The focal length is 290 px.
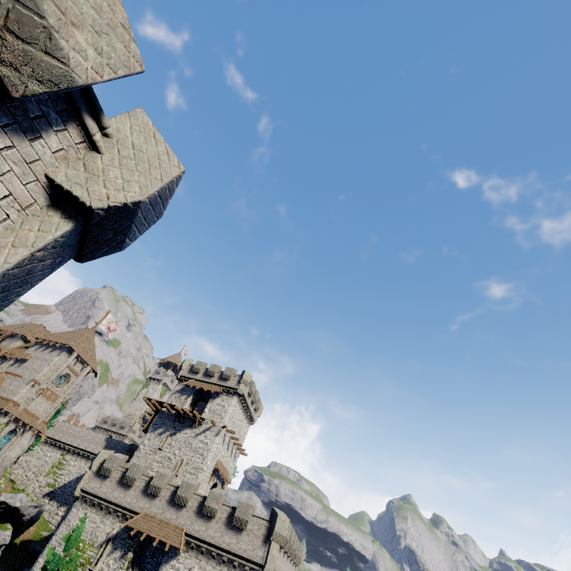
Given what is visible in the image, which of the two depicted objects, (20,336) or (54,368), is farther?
(20,336)

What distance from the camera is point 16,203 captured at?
315cm

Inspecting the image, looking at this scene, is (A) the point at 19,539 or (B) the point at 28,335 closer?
(A) the point at 19,539

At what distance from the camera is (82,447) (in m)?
44.6

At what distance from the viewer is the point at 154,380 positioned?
260 ft

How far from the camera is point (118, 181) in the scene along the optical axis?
3.91 metres

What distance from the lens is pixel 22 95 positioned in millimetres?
2850

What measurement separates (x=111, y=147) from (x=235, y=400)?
1594 inches

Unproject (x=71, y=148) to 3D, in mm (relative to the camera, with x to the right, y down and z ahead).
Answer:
(-2728, -1735, 3639)

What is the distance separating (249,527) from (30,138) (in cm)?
3121

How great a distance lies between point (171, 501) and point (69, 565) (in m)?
7.72

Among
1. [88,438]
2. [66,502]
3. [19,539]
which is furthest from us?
[88,438]

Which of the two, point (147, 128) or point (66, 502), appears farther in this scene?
point (66, 502)

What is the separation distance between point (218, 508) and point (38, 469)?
36.8m

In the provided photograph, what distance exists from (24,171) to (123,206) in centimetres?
101

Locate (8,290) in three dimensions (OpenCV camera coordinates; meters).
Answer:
(-3.14, 0.06, 3.24)

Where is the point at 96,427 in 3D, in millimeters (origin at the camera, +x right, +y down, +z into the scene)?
(-44575, 33343, 67293)

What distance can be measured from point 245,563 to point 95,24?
3227 centimetres

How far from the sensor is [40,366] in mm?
37013

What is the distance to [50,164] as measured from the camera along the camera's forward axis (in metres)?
3.43

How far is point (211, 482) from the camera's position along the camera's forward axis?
3580 cm

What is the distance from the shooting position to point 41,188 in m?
3.37

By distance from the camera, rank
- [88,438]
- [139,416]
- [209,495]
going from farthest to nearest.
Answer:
[139,416] → [88,438] → [209,495]
